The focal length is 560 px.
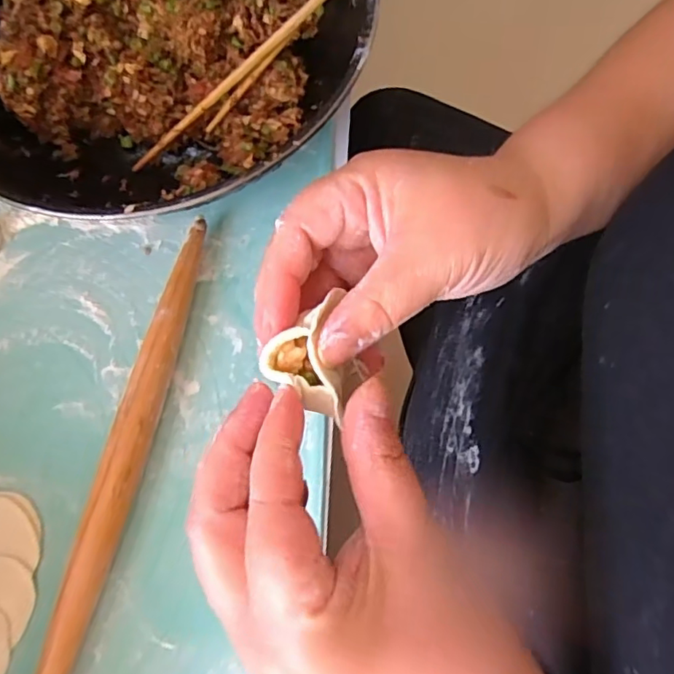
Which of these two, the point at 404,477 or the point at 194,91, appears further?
the point at 194,91

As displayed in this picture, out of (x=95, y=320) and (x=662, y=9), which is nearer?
(x=662, y=9)

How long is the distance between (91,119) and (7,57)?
0.068 m

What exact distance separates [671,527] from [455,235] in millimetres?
111

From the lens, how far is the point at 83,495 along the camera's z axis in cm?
37.4

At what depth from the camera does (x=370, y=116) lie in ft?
1.718

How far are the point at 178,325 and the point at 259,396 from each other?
0.205m

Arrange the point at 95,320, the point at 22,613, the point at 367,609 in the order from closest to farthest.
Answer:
the point at 367,609 < the point at 22,613 < the point at 95,320

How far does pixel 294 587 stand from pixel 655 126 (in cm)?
23.2

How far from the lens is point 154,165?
43.0 centimetres

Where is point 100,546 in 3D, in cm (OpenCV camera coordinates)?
(-14.0, 12.2, 35.0)

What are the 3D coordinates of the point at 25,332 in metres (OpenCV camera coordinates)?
(-0.221, -0.004, 0.405)

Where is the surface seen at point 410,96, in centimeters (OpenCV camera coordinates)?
(7.6, -24.8, 55.7)

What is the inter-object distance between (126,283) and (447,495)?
10.44 inches

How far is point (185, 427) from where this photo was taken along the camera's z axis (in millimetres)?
384

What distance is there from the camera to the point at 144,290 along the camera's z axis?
409 millimetres

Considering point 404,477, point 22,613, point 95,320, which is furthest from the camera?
point 95,320

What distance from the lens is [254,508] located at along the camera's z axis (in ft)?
0.545

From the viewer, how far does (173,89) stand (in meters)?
0.423

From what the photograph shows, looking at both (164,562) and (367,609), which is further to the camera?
(164,562)

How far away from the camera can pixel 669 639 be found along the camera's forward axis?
0.165 m

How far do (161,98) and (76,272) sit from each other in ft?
0.483

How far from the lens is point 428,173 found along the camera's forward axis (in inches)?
7.81
